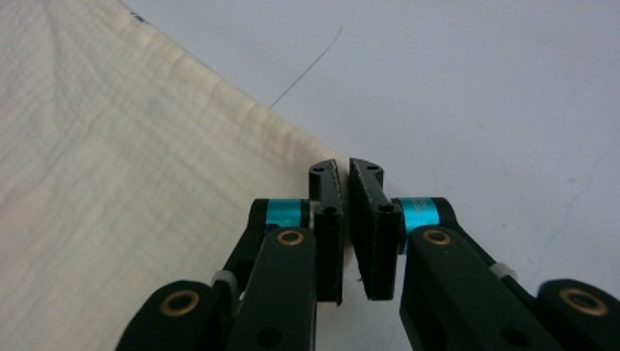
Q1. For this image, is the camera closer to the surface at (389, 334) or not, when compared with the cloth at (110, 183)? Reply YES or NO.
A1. YES.

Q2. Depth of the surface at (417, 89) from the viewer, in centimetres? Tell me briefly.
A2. The surface at (417, 89) sits 15.2 centimetres from the camera.

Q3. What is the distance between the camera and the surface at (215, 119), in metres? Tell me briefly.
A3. The z-distance from the camera to the surface at (215, 119) is 0.158 metres.

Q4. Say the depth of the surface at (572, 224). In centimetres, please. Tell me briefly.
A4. The distance from the camera to the surface at (572, 224) is 11.8 centimetres.

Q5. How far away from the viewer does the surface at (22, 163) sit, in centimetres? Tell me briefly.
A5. The surface at (22, 163) sits 16.3 centimetres from the camera.

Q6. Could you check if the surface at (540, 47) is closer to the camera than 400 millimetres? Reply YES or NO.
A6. YES.

